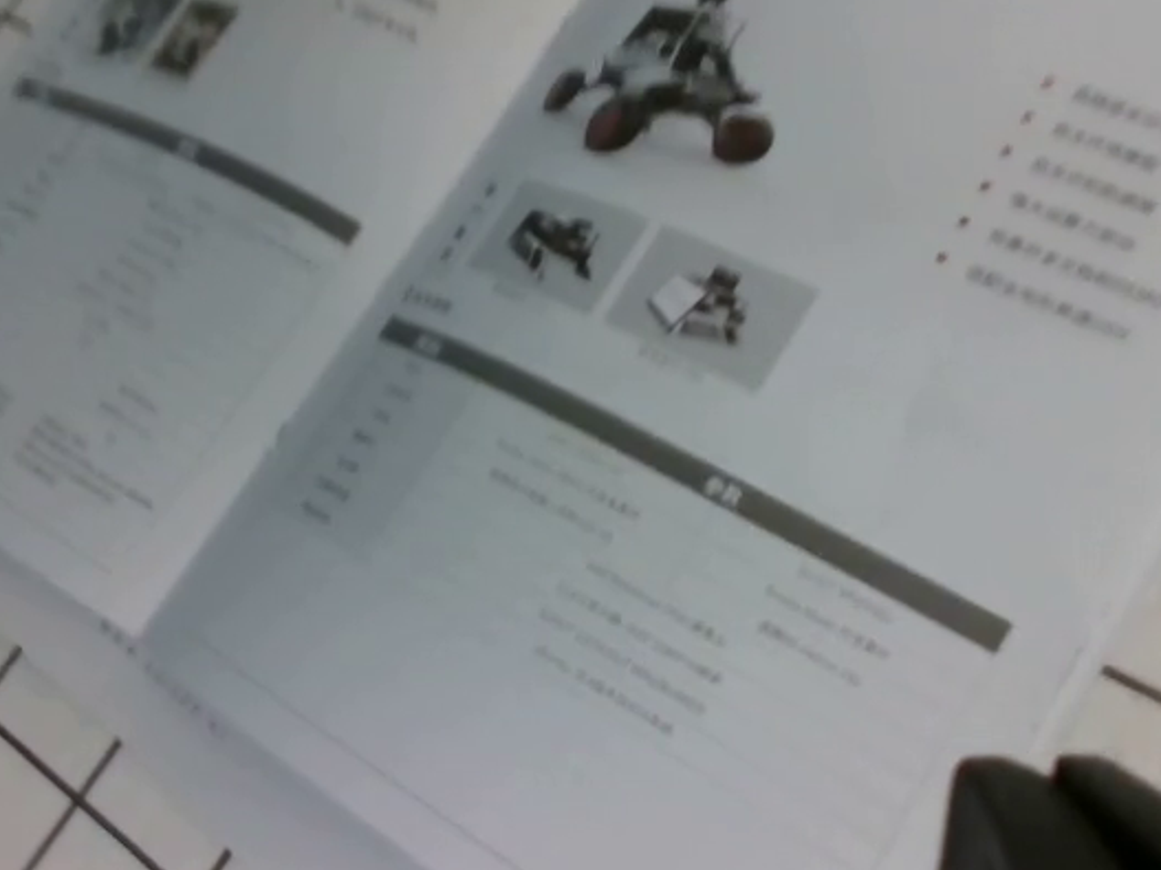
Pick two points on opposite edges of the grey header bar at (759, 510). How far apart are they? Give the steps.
Real size ≈ 17.7 cm
Opposite edges: (390, 321), (1006, 637)
Apparent size = √((1006 − 390)² + (637 − 321)²) = 692 px
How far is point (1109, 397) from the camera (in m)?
0.30
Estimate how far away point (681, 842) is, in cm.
29.1
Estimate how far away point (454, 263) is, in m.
0.36
